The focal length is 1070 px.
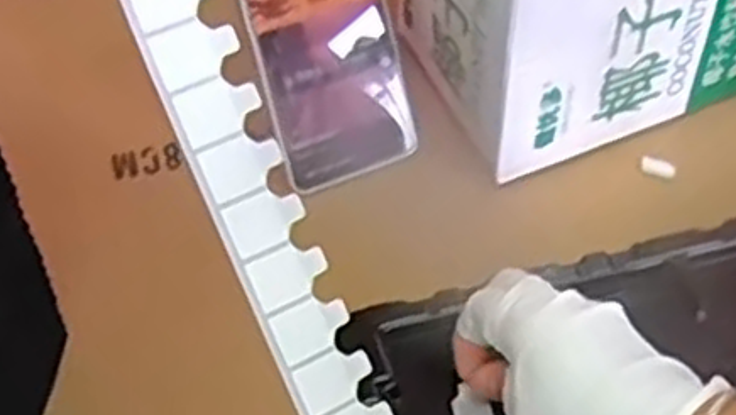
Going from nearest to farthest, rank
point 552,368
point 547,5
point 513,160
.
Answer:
point 552,368, point 547,5, point 513,160

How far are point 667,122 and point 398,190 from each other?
16.2cm

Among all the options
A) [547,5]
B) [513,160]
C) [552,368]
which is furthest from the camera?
[513,160]

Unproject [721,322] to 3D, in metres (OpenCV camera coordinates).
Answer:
(0.182, 0.059, 0.542)

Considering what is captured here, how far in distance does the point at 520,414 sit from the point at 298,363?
0.429 feet

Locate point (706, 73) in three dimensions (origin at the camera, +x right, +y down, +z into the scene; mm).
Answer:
(192, -75, 605)

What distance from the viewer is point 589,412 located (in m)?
0.437

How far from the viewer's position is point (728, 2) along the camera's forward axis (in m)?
0.564

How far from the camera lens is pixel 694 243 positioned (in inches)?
21.94

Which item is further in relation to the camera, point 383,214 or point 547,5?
point 383,214

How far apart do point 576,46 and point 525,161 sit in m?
0.073

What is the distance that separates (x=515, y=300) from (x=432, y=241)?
11.1cm

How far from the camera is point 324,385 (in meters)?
0.370

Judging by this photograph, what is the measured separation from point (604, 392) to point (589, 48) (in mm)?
188

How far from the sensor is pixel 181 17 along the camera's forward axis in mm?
355

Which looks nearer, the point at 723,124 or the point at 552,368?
the point at 552,368

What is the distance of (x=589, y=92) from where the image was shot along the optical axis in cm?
56.6

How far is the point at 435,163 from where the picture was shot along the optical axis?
60.0cm

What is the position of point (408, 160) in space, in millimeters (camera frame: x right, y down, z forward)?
(23, -26, 604)

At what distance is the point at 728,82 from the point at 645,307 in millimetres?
158

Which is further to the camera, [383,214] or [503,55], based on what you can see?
[383,214]

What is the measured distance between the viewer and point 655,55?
568 mm

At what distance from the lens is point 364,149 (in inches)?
23.47
